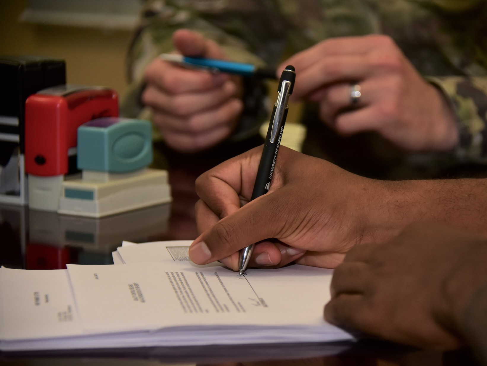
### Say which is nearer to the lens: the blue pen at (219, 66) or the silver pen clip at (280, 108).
The silver pen clip

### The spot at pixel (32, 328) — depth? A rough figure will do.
16 inches

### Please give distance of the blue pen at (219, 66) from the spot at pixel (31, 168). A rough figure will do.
9 inches

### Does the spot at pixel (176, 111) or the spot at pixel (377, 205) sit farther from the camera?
The spot at pixel (176, 111)

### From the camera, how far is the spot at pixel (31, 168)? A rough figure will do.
24 inches

